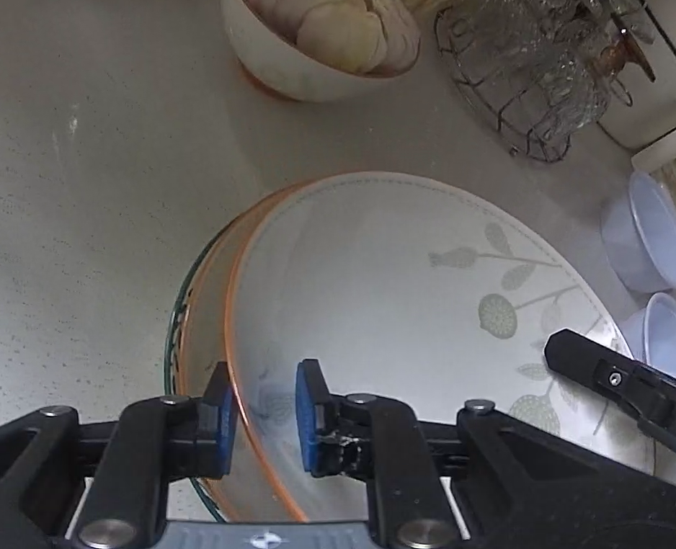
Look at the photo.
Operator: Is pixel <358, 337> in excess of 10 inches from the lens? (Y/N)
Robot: N
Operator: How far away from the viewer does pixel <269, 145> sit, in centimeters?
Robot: 28.9 centimeters
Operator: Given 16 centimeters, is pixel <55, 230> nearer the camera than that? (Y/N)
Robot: N
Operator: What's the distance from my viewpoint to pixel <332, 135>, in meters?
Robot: 0.317 meters
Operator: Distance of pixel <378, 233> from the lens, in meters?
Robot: 0.204 meters
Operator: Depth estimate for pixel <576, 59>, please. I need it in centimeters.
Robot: 34.5 centimeters
